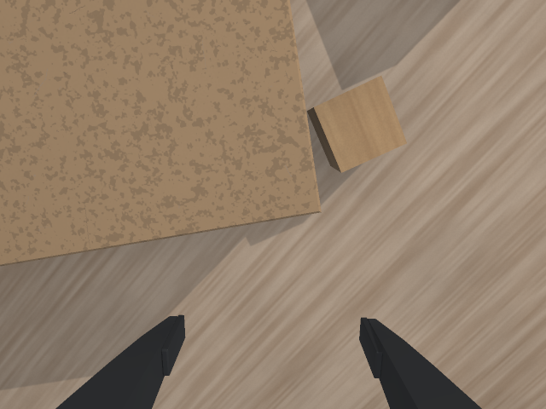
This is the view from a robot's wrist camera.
Where along the depth axis is the box at (147,122), counting from the camera? Use m. Round it. Leave out the unit. Answer: 0.11
Could you check if pixel (499,184) is closer to the camera than 0.38 metres? Answer: Yes.
how far is the box at (147,122) from the block at (357,125) in real life
Use m. Round it. Leave out the unit. Answer: 0.09
How far would I have to move to get from pixel (110,306) to pixel (539,8) in a straight line? Use m. Round it. Leave out the unit. Answer: 0.29
Depth reading at pixel (110,306)? Use m. Round it. Leave out the unit. Answer: 0.21
Compute the depth of the block at (357,125) in camera coordinates. Use m. Round it. Leave out the unit. Answer: 0.16
Pixel (183,352) is it farther from camera than pixel (451,67)? Answer: Yes.
What's the distance from my viewpoint to pixel (369,206)? Use m. Round it. Leave out the unit. Answer: 0.20
